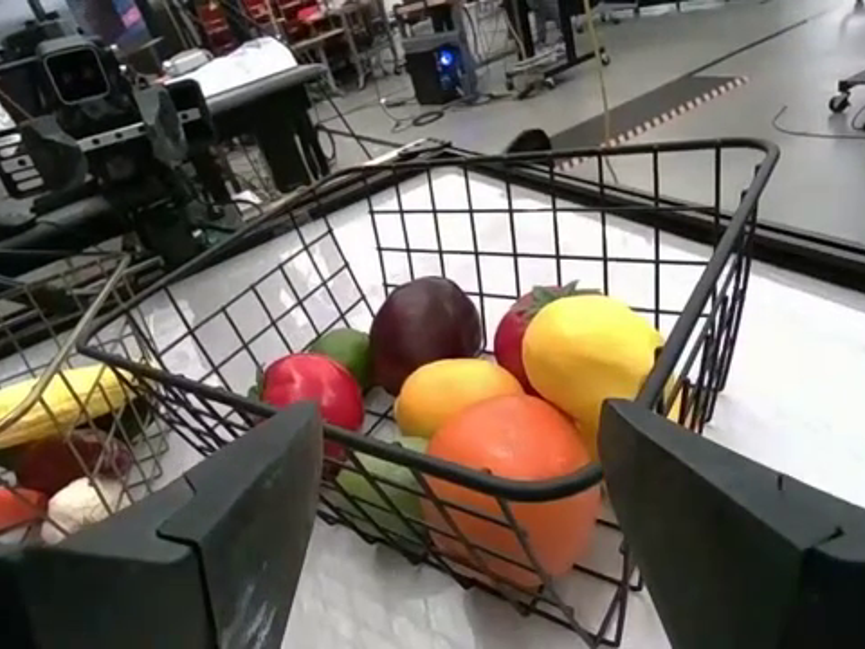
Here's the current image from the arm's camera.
tool-frame planar fingertip move to the orange at (510, 438)	right by 1.2 inches and down by 2.5 inches
fingertip approach offset of the yellow fruit at (449, 384)	6.9 inches
the orange at (510, 438) distance from lens	8.9 inches
